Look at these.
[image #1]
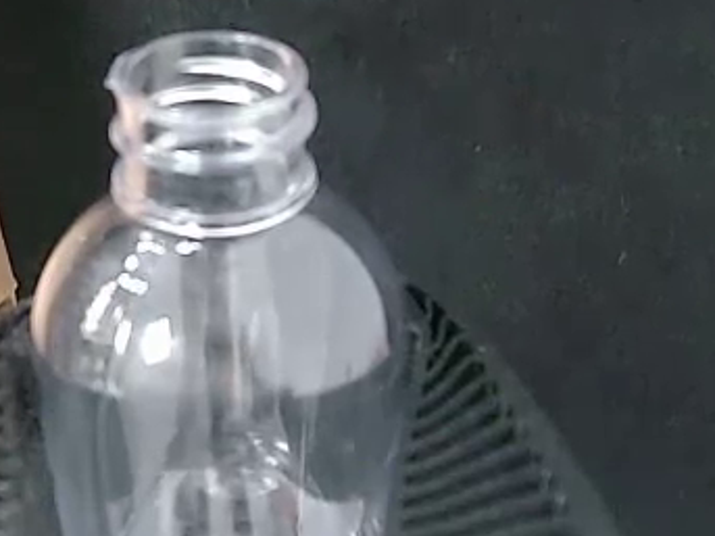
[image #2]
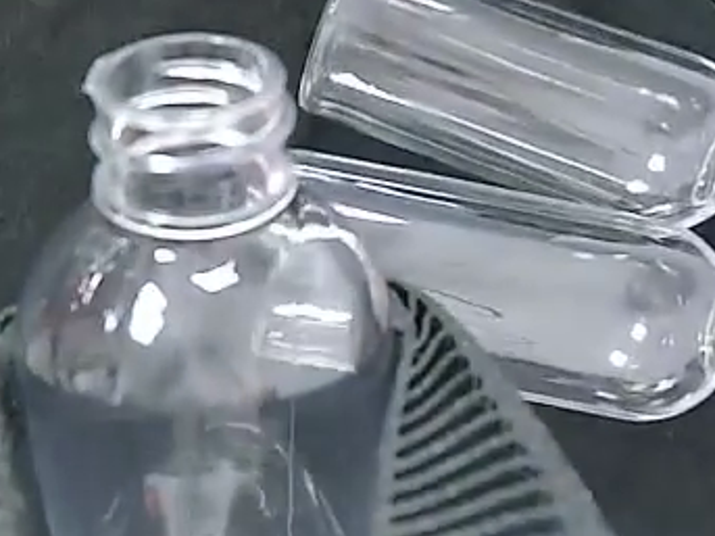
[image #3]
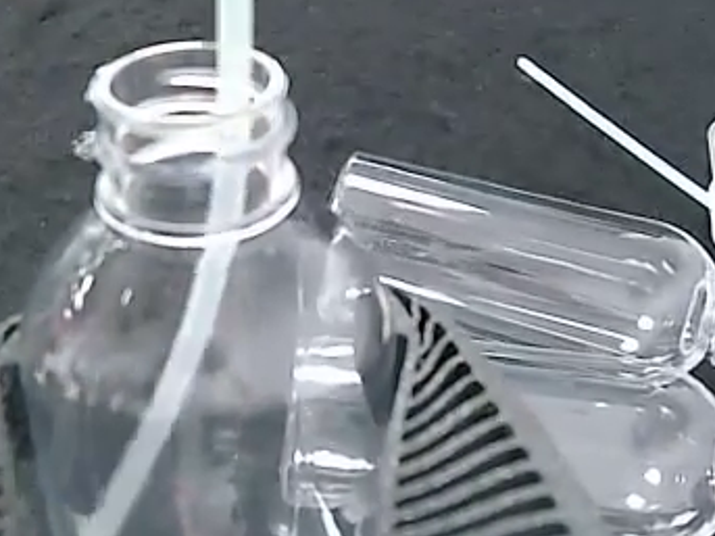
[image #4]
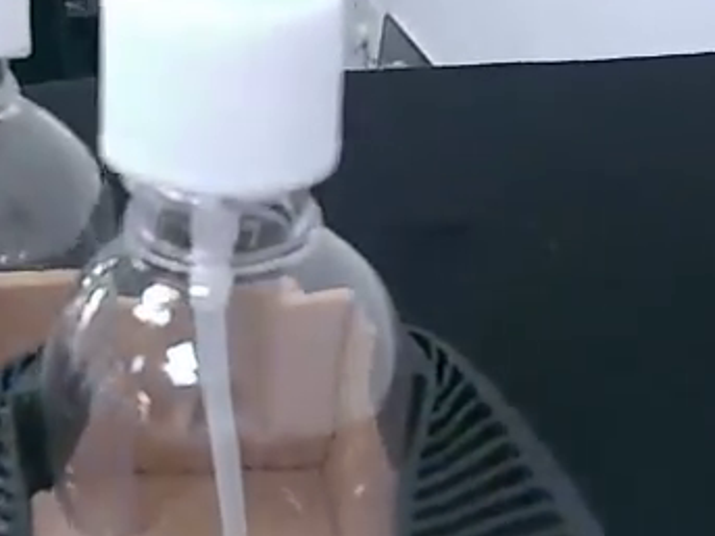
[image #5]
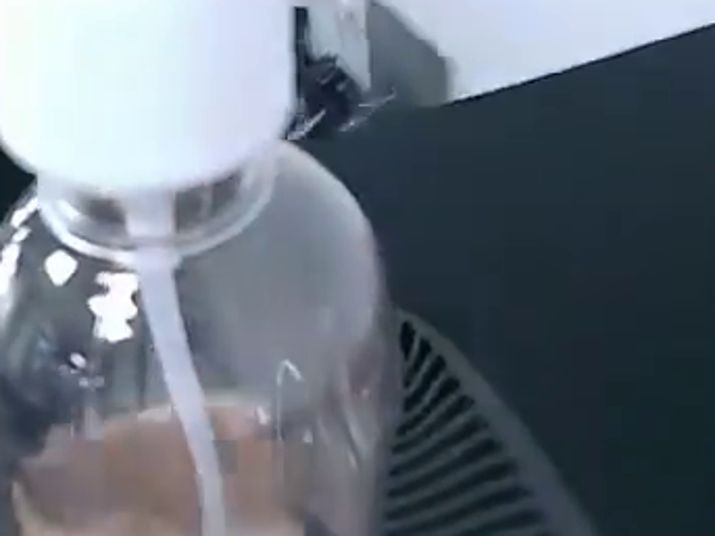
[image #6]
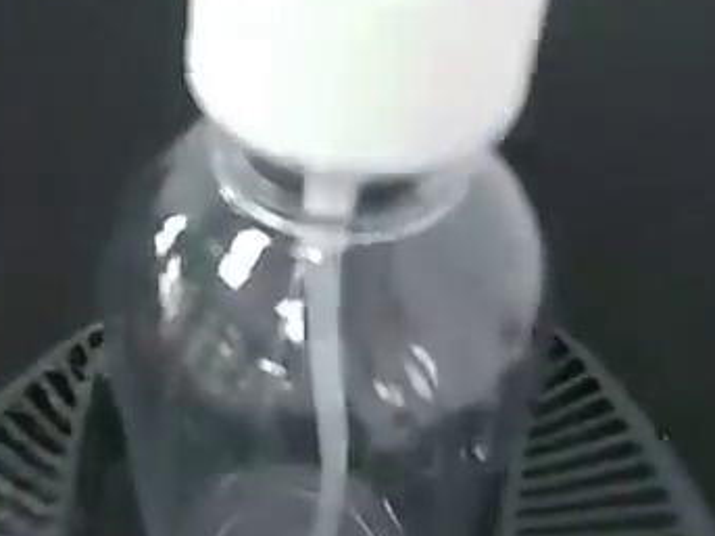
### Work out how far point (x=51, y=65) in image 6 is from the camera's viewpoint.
about 0.203 meters

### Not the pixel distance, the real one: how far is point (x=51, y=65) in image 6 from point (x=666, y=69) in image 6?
about 0.137 meters

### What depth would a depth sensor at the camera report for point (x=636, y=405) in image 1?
about 0.240 meters

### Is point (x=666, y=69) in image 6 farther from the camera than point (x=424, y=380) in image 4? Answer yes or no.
yes

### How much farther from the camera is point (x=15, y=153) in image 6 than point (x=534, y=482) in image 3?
0.091 meters

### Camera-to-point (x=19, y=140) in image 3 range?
about 0.299 meters

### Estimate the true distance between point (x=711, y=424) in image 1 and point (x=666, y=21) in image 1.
about 0.098 meters

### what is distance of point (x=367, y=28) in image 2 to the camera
about 0.201 meters

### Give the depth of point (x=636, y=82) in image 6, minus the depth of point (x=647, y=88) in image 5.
-0.209 meters

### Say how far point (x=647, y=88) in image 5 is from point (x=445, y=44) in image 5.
about 0.756 meters

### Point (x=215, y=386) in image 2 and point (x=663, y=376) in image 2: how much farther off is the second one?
about 0.094 meters

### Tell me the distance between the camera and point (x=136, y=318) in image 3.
about 0.106 meters

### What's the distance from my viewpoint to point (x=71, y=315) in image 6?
about 0.171 meters

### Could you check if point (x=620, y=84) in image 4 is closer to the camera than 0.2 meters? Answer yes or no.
no

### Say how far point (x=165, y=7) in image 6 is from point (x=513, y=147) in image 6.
about 0.087 meters

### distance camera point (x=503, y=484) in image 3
about 0.098 meters

